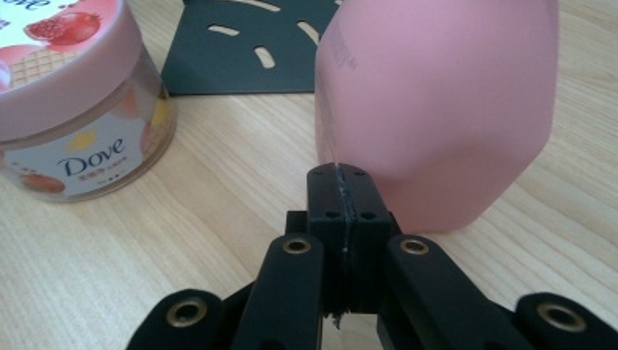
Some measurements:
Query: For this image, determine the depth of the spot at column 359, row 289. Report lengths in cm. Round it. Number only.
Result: 8
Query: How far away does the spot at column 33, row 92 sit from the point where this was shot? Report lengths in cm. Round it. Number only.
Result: 12
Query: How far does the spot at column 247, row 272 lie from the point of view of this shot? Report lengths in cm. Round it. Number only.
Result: 15
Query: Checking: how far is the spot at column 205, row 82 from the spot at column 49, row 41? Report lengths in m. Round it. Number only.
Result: 0.09
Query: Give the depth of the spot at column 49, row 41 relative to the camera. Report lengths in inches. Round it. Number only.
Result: 5
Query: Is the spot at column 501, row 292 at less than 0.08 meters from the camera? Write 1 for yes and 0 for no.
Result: 0
